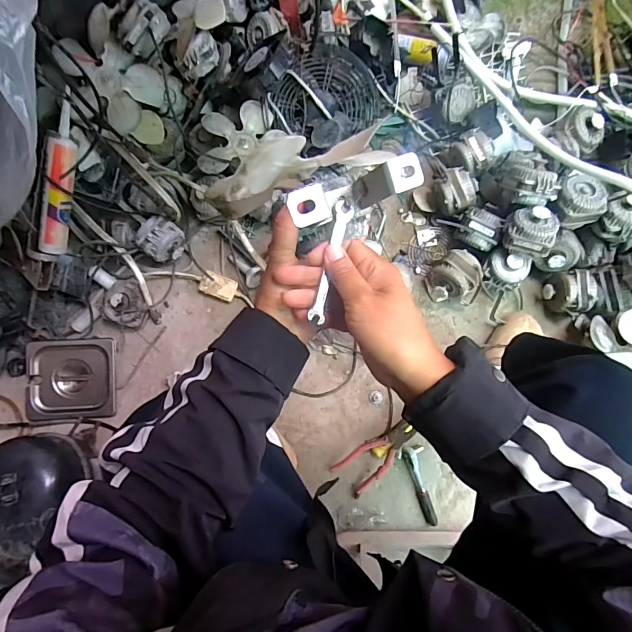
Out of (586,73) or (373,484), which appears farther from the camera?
(586,73)

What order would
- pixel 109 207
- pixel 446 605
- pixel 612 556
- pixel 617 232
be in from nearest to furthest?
pixel 446 605
pixel 612 556
pixel 617 232
pixel 109 207

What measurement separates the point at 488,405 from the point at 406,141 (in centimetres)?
77.9

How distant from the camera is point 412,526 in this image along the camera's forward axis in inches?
30.15

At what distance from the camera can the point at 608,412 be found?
346 millimetres

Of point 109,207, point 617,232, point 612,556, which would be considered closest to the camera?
point 612,556

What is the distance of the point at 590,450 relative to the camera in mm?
286

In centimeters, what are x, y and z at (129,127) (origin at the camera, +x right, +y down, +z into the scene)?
(-34.7, -35.0, 75.4)

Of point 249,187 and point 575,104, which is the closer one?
point 249,187

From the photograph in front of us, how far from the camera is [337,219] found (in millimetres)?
339

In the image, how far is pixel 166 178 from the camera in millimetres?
824

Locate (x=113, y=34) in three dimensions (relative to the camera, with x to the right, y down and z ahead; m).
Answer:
(-0.359, -0.497, 0.717)

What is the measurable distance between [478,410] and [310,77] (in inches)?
31.56

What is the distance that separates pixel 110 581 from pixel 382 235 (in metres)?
0.762

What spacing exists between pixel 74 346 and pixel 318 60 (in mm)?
768

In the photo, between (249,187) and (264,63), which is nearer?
(249,187)

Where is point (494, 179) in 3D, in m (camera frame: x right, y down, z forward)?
(0.359, -0.275, 0.817)

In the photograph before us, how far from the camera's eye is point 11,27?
0.290 metres

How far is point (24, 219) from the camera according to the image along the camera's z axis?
0.744 meters

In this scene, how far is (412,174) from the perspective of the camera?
0.297 metres

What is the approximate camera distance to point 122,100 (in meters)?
0.745

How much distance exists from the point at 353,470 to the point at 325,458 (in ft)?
0.192

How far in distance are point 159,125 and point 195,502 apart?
2.585 feet
